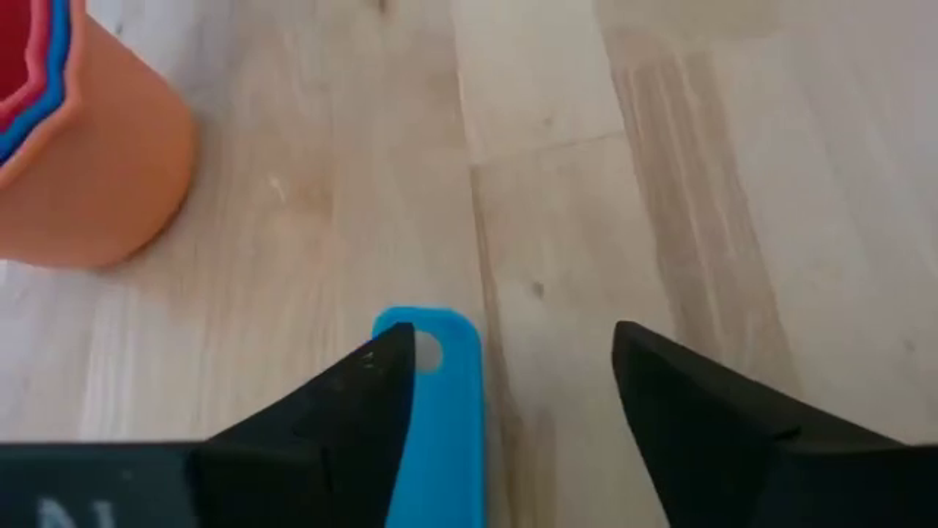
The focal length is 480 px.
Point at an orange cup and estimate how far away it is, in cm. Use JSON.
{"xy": [95, 175], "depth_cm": 13.7}
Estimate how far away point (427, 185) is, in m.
0.145
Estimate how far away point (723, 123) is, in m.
0.127
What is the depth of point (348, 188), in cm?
15.3
